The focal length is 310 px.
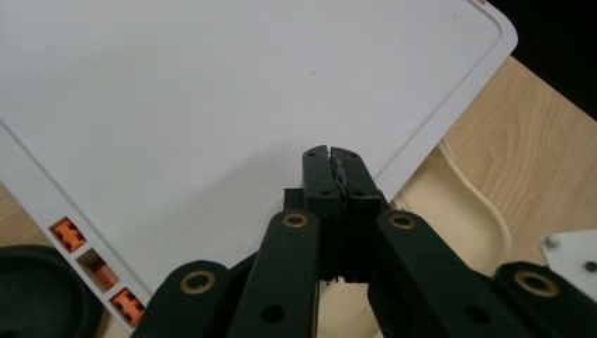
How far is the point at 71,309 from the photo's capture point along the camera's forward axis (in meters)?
0.204

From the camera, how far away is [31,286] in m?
0.204

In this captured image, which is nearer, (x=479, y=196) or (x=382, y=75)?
(x=382, y=75)

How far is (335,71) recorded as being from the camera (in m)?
0.141

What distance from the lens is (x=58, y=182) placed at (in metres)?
0.096

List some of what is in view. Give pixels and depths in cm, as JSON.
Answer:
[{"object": "panel", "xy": [211, 90], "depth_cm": 12.4}]

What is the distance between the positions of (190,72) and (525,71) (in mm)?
531

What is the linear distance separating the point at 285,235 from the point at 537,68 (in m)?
0.590

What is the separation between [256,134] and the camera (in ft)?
0.394

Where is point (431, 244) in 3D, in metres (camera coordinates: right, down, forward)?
(0.028, 0.016, 0.063)

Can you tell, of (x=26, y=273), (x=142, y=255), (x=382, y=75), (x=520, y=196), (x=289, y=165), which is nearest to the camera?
(x=142, y=255)

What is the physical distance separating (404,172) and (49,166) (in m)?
0.125

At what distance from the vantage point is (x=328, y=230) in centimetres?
7.8

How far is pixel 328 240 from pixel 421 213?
265 millimetres

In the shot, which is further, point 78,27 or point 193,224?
point 78,27

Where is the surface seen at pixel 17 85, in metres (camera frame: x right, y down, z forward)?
(-0.098, -0.029, 0.106)

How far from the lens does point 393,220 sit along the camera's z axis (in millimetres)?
73

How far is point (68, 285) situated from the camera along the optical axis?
0.209 m
